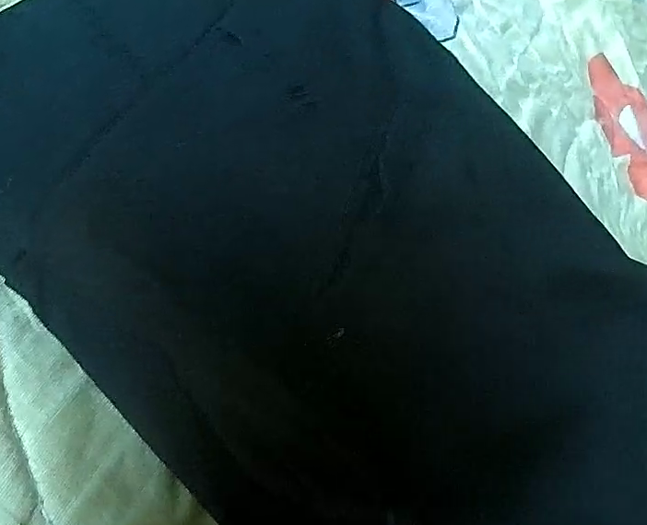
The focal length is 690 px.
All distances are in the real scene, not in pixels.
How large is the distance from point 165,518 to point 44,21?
11.9cm

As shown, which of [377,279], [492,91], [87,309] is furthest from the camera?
[492,91]

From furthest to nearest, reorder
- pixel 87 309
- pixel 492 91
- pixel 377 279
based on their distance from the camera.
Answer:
pixel 492 91, pixel 377 279, pixel 87 309

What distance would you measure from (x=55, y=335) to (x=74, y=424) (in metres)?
0.02

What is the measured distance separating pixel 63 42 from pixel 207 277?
67 millimetres

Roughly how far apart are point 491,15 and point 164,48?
0.704ft

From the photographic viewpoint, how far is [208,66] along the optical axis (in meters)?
0.16

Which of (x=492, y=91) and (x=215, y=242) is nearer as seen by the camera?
(x=215, y=242)

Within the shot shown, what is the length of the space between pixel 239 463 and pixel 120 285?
0.147 feet

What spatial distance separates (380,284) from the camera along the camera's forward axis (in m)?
0.18

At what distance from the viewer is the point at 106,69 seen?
5.91 inches

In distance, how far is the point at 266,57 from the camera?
0.18m

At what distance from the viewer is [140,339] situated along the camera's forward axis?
0.14 metres

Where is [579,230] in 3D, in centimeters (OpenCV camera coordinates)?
(10.2, -1.5, 26.3)

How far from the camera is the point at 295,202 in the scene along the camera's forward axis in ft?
0.55

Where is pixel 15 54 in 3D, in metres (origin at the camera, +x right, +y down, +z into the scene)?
(-0.070, -0.049, 0.141)

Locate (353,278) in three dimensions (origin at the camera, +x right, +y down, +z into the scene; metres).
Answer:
(0.007, 0.004, 0.173)

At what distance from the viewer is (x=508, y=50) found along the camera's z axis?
0.32 m

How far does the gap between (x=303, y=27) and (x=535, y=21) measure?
0.724 ft

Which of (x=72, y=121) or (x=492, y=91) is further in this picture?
(x=492, y=91)

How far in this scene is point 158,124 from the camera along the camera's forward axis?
152mm

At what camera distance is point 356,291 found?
6.77 inches
